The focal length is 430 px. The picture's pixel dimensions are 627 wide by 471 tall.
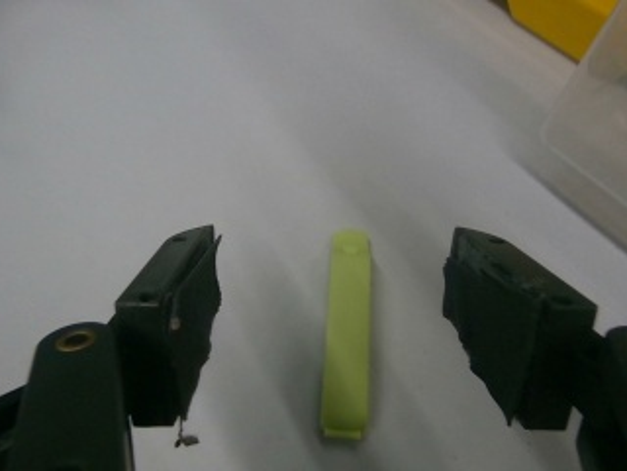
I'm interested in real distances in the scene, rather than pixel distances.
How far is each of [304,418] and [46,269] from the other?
0.352 feet

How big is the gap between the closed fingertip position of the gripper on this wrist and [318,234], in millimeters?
45

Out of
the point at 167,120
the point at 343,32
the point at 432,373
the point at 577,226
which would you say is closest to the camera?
the point at 432,373

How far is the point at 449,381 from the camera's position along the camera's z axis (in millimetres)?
132

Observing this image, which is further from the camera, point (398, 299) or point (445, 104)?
point (445, 104)

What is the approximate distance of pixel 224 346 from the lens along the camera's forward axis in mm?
137

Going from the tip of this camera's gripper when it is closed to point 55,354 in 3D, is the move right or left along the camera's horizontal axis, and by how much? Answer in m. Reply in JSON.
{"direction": "left", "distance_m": 0.039}

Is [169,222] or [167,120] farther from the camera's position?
[167,120]

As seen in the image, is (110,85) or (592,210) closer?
(592,210)

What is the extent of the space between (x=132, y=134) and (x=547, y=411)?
177 mm

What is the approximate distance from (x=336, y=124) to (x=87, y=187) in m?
0.106

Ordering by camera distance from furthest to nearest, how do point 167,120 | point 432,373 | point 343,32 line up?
point 343,32 > point 167,120 > point 432,373

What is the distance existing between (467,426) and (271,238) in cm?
8.7

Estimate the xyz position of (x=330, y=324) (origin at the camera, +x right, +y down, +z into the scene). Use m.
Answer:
(0.005, 0.027, 0.131)

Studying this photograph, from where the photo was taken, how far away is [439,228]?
0.517 feet

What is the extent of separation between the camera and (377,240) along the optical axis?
0.155 meters

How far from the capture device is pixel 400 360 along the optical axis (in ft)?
0.442

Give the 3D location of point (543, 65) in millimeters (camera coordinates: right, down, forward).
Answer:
(104, -77, 198)

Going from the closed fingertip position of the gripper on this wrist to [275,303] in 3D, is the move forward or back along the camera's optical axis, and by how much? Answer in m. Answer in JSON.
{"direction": "forward", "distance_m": 0.032}

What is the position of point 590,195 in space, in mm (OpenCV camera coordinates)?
(103, -15, 164)

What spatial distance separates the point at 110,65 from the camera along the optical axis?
20.3 cm

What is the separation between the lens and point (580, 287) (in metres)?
0.146

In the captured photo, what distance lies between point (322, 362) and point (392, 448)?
31mm

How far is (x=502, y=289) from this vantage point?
77 millimetres

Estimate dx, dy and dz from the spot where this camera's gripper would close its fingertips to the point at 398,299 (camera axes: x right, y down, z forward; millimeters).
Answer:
(26, 15, 32)

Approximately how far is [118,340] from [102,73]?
18.1 centimetres

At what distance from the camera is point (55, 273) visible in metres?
0.150
